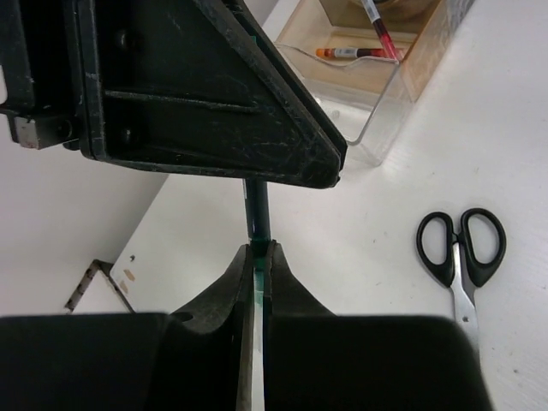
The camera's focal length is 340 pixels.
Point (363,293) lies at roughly 303 mm from the camera.
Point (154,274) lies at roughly 461 mm from the camera.
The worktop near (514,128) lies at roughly 280 mm from the camera.
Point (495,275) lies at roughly 254 mm from the camera.
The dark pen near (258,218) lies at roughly 141 mm from the camera.
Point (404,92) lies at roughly 310 mm from the camera.
